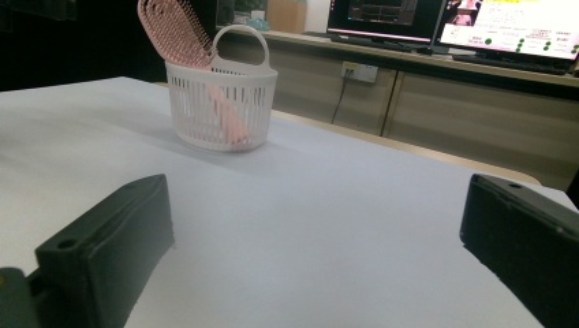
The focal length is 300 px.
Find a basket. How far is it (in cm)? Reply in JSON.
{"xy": [221, 97], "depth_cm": 32.4}
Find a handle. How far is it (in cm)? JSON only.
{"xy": [238, 26], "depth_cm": 37.5}
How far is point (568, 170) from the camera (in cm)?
124.9
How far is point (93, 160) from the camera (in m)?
0.311
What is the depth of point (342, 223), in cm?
25.9
